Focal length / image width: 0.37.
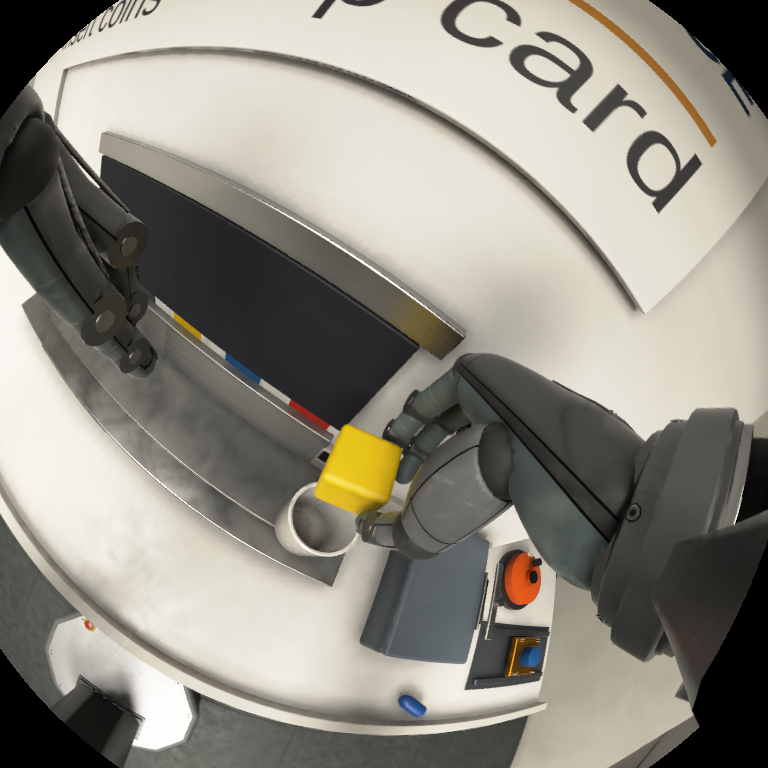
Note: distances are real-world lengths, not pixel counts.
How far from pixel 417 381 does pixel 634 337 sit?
0.620 feet

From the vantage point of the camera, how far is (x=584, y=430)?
2.30 inches

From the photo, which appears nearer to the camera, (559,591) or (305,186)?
(305,186)

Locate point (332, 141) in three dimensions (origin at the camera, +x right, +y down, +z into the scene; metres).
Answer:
(-0.034, -0.158, 0.133)

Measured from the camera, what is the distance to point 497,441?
0.267ft

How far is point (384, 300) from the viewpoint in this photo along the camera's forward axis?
0.632 ft

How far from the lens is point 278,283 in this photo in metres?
0.205

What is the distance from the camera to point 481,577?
1.160 ft

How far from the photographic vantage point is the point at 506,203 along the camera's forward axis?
5.27 inches

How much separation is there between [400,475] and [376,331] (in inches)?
4.29

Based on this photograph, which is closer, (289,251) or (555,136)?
(555,136)

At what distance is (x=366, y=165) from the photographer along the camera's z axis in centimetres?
14.1

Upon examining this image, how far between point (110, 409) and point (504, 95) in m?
0.504

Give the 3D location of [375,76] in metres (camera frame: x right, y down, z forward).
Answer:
(-0.005, -0.175, 0.090)

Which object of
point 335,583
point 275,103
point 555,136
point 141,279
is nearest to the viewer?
point 555,136

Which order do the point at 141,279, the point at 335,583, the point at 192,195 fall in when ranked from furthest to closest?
the point at 335,583, the point at 141,279, the point at 192,195

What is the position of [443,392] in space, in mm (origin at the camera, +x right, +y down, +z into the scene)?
(34, 5, 156)

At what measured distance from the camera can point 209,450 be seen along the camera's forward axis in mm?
312

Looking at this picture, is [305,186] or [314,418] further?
[314,418]

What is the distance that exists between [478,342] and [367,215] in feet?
0.399

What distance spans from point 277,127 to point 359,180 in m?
0.080

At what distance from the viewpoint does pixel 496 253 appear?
0.157 meters

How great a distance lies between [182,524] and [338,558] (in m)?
0.213
